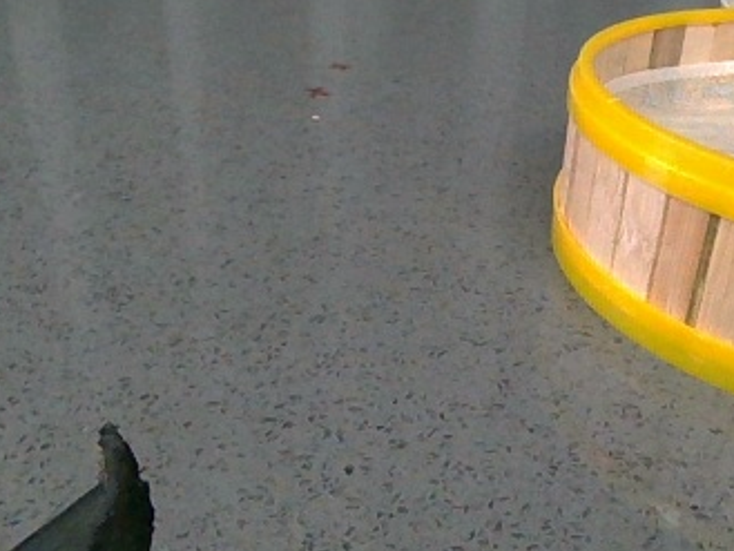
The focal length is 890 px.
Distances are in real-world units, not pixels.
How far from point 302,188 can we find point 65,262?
101mm

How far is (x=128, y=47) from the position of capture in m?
0.555

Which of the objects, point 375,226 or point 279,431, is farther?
point 375,226

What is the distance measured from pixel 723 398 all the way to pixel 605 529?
68mm

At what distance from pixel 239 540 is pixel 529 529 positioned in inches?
2.69

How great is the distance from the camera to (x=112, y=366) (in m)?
0.266

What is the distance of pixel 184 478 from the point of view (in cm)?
22.5

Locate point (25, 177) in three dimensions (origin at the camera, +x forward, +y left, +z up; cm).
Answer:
(38.5, 14.2, 4.1)

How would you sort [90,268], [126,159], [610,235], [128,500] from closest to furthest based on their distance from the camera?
[128,500] → [610,235] → [90,268] → [126,159]

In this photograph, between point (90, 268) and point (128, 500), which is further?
point (90, 268)

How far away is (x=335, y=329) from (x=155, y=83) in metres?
0.265

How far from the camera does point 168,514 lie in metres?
0.215

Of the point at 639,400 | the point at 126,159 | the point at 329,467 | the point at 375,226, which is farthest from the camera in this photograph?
the point at 126,159

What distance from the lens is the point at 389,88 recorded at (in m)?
0.494

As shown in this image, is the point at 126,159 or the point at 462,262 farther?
the point at 126,159

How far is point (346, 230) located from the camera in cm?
34.4

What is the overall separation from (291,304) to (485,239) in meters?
0.084

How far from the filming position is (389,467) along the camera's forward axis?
0.745ft

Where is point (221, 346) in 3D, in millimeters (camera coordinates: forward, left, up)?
(275, 44, -22)

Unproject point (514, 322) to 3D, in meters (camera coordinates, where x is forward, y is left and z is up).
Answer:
(0.286, -0.048, -0.015)

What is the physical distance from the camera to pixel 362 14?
65.0 centimetres

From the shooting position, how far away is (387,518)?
0.212 meters

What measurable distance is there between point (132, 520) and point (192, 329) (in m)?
0.192
